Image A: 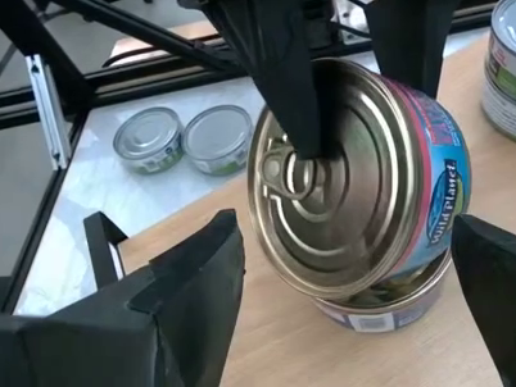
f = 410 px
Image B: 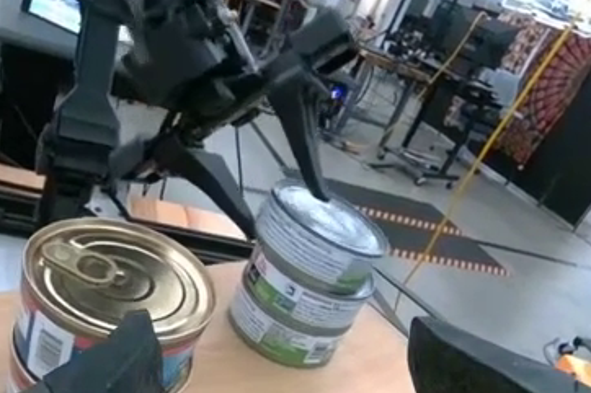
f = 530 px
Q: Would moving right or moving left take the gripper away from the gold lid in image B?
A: Right.
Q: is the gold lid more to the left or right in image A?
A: Right.
